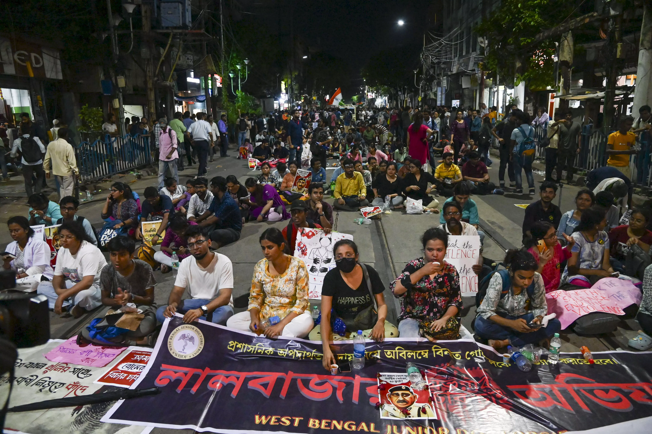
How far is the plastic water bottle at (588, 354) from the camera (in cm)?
445.3
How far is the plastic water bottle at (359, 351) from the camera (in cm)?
427.7
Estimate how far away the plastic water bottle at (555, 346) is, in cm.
455.5
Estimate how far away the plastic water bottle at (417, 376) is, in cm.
408.2
